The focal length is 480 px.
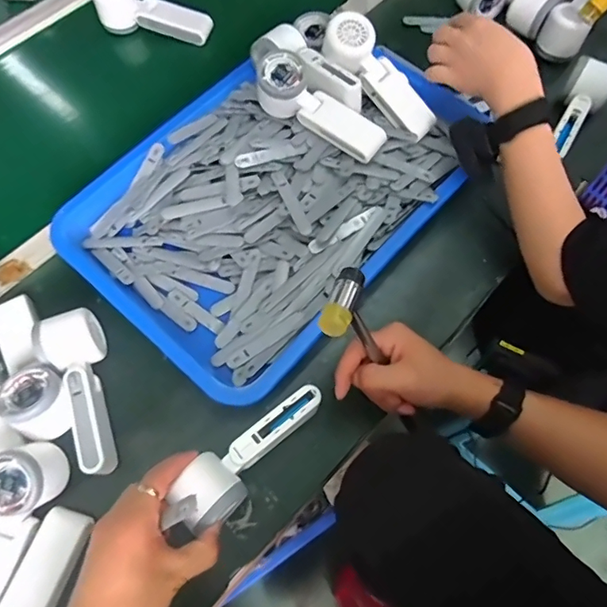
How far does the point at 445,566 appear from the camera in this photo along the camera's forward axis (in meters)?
0.383

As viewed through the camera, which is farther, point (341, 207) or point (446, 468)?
point (341, 207)

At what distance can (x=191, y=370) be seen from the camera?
0.481m

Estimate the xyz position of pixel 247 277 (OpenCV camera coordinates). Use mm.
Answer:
(-63, -28, 543)

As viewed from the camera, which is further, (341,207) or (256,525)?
(341,207)

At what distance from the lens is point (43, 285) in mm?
570

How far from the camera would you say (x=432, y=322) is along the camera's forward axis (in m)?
0.530

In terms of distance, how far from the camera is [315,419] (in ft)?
1.626

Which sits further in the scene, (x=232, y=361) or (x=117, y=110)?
(x=117, y=110)

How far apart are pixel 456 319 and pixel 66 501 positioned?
441mm

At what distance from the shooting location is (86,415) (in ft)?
1.497

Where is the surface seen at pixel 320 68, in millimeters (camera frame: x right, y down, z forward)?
(20, -277, 577)

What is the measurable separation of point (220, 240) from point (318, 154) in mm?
159

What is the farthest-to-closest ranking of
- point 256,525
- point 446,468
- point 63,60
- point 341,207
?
point 63,60
point 341,207
point 256,525
point 446,468

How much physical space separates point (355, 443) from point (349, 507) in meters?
0.090

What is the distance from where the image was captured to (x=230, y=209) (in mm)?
562

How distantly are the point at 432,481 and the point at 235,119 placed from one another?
0.481 metres

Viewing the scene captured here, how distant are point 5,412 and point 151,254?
8.75 inches

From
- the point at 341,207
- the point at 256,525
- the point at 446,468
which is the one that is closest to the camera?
the point at 446,468

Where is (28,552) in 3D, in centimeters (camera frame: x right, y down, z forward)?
(-24.9, 22.7, 43.3)

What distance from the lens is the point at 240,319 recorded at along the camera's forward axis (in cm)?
52.6

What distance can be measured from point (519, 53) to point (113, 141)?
0.654m

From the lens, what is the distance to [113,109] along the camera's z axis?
0.825 metres
